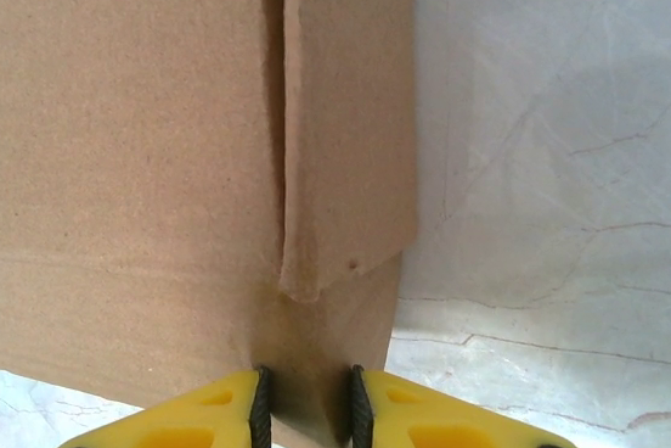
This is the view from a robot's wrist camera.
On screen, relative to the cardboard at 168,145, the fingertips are lower.
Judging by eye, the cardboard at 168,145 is 0.08 meters from the camera.
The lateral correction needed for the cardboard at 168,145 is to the left.
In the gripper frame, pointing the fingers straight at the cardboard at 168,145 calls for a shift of 0.02 meters left and 0.05 meters up.
